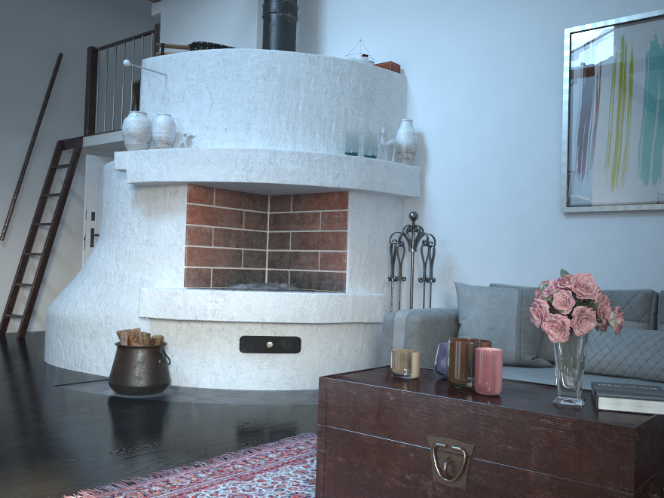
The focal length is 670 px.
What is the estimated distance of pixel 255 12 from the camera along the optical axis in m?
5.92

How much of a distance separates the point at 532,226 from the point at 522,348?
4.05 feet

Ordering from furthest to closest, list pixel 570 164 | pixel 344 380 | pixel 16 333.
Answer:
pixel 16 333 → pixel 570 164 → pixel 344 380

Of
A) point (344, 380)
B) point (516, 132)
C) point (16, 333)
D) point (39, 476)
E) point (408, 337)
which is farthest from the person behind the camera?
point (16, 333)

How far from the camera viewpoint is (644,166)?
394 centimetres

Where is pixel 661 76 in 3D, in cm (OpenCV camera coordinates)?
(194, -102, 390)

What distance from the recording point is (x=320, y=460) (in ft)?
6.62

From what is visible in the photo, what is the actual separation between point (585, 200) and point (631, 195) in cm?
28

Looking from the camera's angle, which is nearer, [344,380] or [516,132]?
[344,380]

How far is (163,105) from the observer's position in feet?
15.7

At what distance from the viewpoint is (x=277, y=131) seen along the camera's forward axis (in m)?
4.58

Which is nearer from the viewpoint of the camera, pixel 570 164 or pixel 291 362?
pixel 570 164

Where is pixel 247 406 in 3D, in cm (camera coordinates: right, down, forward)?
(-49, 92, 392)

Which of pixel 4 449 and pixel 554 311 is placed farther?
pixel 4 449

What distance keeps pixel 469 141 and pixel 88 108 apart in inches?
188

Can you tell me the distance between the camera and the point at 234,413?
3712 mm

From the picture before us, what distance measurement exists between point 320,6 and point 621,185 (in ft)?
9.85

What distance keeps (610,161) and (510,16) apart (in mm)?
1265

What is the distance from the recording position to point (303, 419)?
11.9 ft

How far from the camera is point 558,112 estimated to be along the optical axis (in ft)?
14.2

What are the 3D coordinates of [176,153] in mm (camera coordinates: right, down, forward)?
(-1033, -638, 4483)

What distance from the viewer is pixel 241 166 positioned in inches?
174

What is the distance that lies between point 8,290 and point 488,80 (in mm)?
5763
